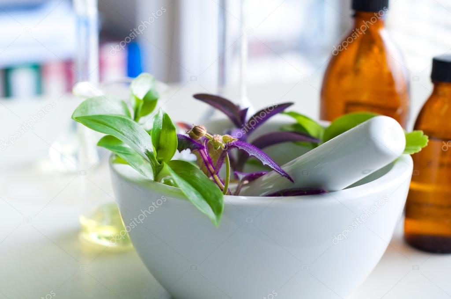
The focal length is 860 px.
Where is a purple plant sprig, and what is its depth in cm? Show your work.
Pixel: (250, 124)
Endpoints: (194, 96), (316, 141)
Span in pixels = sqrt((316 - 194)**2 + (141 - 96)**2) = 130 px
Physical span ~ 5.8 cm
Depth = focal length * physical span / span in pixels = 860 * 5.8 / 130 = 38.4 cm
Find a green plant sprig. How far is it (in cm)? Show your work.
Pixel: (147, 144)
Endpoints: (96, 96), (222, 213)
Span in pixels = sqrt((222 - 96)**2 + (213 - 96)**2) = 172 px
Physical span ~ 6.4 cm
Depth = focal length * physical span / span in pixels = 860 * 6.4 / 172 = 32.0 cm
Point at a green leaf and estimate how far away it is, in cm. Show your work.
Pixel: (121, 133)
Endpoints: (73, 115), (157, 162)
Span in pixels = sqrt((157 - 73)**2 + (162 - 115)**2) = 96 px
Physical span ~ 3.5 cm
Depth = focal length * physical span / span in pixels = 860 * 3.5 / 96 = 31.4 cm
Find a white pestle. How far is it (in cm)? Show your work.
Pixel: (338, 160)
Endpoints: (239, 194), (403, 133)
Span in pixels = sqrt((403 - 239)**2 + (194 - 133)**2) = 175 px
Physical span ~ 6.4 cm
Depth = focal length * physical span / span in pixels = 860 * 6.4 / 175 = 31.5 cm
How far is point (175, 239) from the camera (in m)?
0.318
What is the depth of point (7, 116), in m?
0.557
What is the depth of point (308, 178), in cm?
32.8
